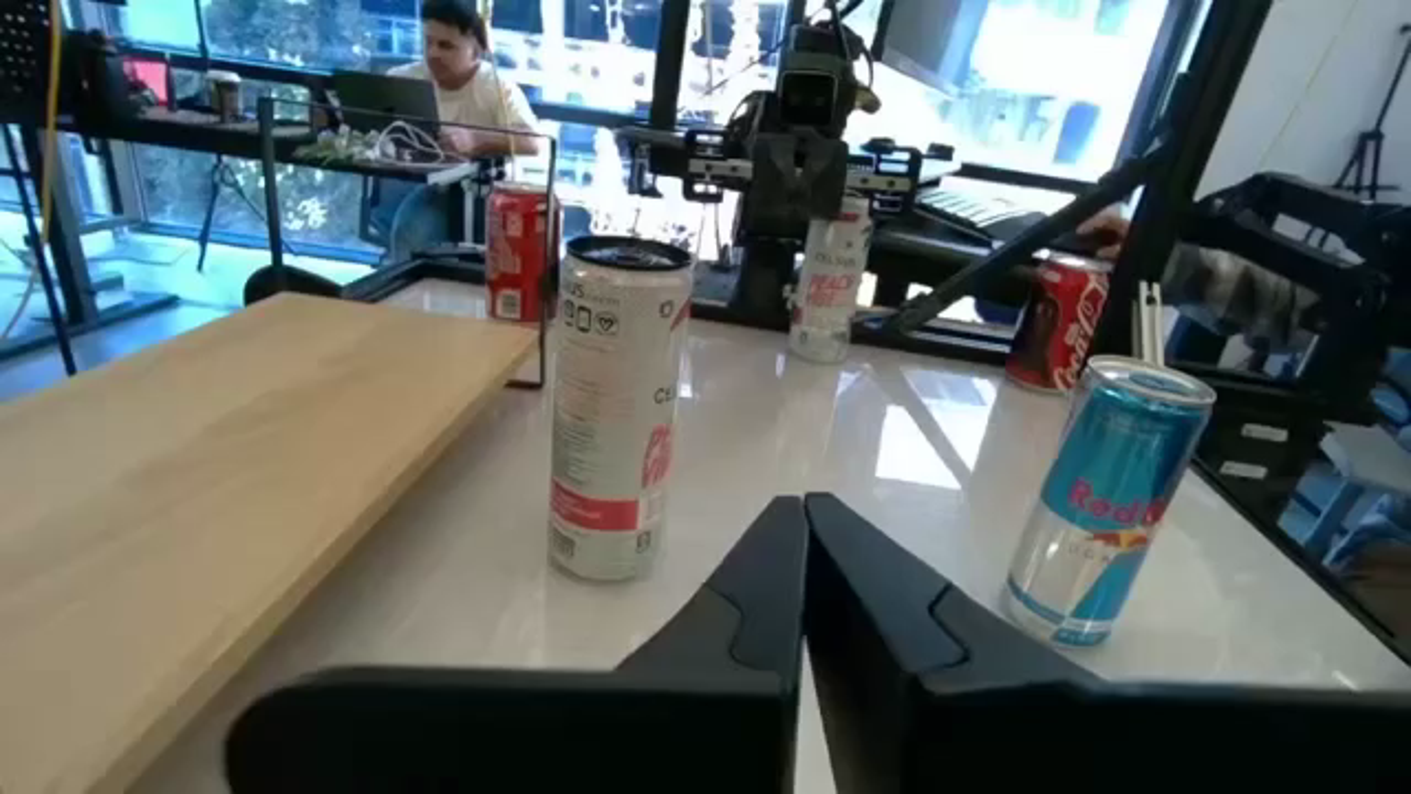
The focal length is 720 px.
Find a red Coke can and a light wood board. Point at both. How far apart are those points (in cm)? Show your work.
Red Coke can: pixel (1065, 305), depth ≈ 64.4 cm
Light wood board: pixel (208, 464), depth ≈ 31.6 cm
Offset in the image plane ≈ 55.9 cm
Depth offset = 64.4 − 31.6 = 32.8 cm
Total distance = √(offset in the image plane² + depth offset²) = √(55.9² + 32.8²) = 64.8 cm
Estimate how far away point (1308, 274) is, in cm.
71.8
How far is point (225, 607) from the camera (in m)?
0.238
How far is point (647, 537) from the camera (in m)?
0.343
